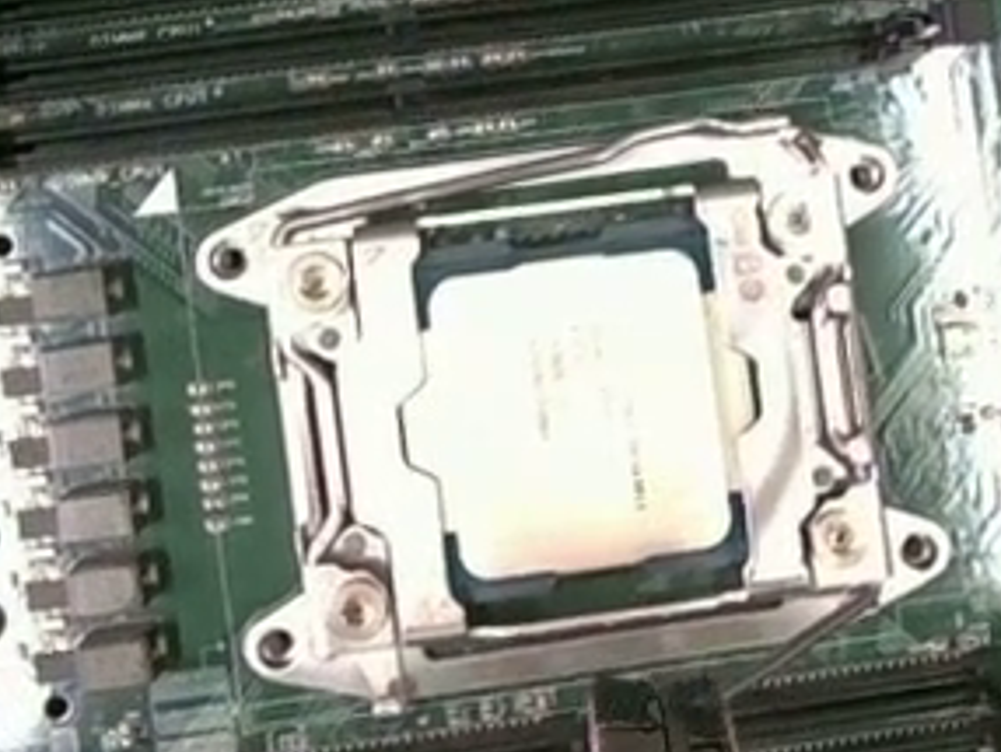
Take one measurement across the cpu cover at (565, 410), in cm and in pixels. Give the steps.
Physical size: about 8.4 cm
Endpoints: (284, 451), (866, 368)
Size in the image = sqrt((866 - 284)^2 + (451 - 368)^2) = 588 px
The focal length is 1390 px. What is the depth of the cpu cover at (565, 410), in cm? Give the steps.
Depth = focal length * physical size / size in the image = 1390 * 8.4 / 588 = 19.9 cm
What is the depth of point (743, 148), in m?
0.203
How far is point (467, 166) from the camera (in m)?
0.202
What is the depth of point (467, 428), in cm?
19.4
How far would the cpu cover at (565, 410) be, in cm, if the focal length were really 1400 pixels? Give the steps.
Depth = focal length * physical size / size in the image = 1400 * 8.4 / 588 = 20.0 cm
